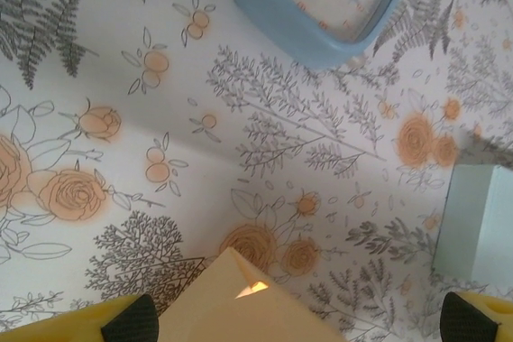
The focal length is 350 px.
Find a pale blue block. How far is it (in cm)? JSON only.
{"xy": [503, 234], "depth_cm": 31.1}
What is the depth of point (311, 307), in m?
0.26
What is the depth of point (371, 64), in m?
0.27
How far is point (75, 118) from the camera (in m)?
0.18
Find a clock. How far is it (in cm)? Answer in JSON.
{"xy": [323, 13], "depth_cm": 20.2}
